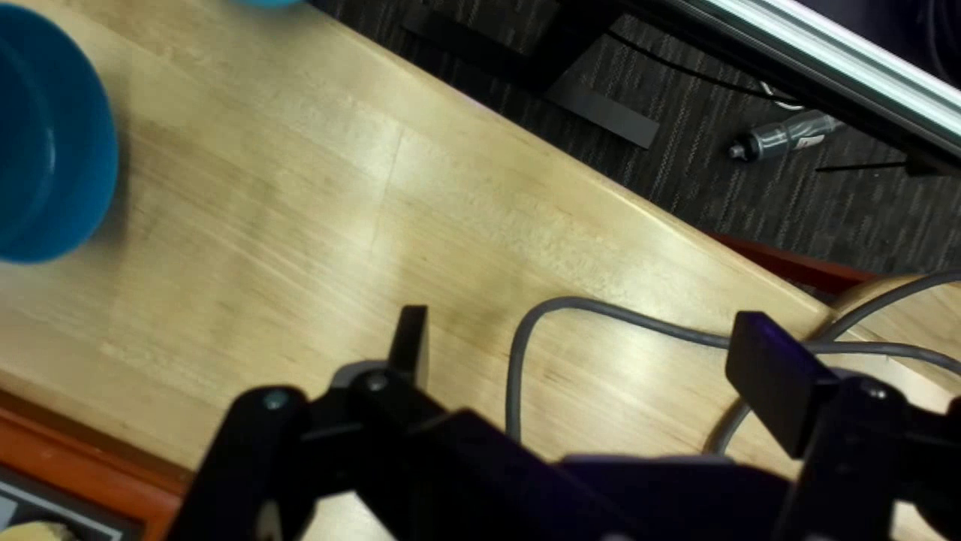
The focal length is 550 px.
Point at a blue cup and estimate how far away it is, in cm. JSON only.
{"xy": [93, 150], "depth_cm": 22.1}
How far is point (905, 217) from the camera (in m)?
1.19
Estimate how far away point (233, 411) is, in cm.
10.2
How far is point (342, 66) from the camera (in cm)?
24.4
